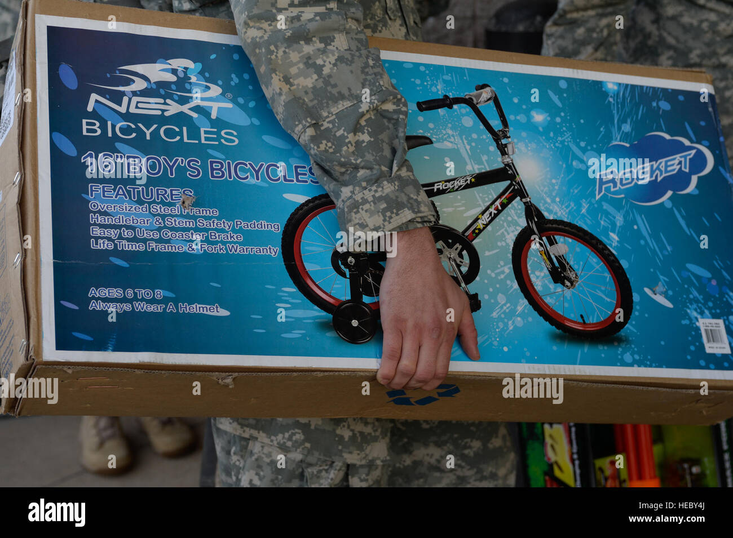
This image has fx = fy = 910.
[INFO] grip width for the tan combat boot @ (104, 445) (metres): 0.1
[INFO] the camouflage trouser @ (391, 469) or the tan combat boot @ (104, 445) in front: camouflage trouser
